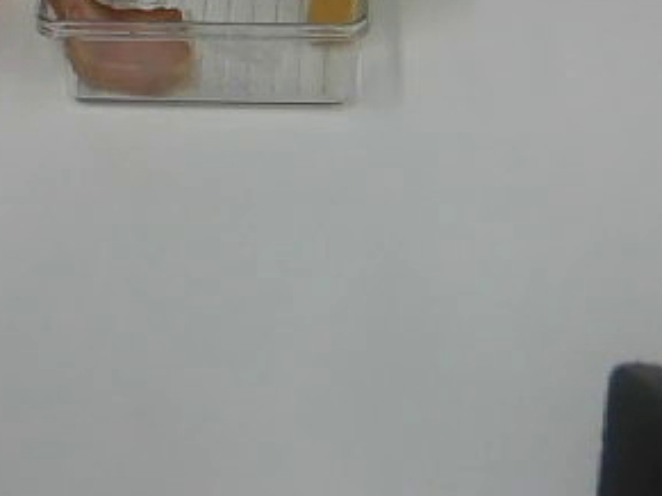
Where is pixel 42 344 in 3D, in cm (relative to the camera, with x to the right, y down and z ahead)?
(-10.4, 3.5, 40.4)

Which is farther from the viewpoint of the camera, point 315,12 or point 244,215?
point 315,12

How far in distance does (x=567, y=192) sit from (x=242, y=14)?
0.17 meters

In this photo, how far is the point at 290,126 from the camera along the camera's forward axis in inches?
18.44

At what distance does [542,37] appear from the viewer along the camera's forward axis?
0.50m

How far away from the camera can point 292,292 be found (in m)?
0.42

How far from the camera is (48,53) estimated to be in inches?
17.84

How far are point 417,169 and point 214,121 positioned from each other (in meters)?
0.09

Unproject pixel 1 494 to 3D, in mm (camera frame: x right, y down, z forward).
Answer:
(-108, 81, 371)

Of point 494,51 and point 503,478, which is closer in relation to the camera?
point 503,478

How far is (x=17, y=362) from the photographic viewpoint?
0.40m

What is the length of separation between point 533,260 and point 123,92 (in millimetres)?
180

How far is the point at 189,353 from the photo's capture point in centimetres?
40.3

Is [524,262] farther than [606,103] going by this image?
No

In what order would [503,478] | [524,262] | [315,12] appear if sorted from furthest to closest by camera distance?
[315,12] → [524,262] → [503,478]

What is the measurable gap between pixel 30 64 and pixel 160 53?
0.07 m

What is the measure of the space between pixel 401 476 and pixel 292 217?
112 mm

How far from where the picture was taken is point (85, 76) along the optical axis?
46.2 cm

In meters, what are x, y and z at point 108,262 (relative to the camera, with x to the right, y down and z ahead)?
(-0.084, 0.006, 0.426)

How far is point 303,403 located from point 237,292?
5.1 centimetres

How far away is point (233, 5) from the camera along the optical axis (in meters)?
0.51

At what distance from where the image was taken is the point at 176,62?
0.46 meters

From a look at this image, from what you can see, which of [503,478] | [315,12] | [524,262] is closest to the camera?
[503,478]
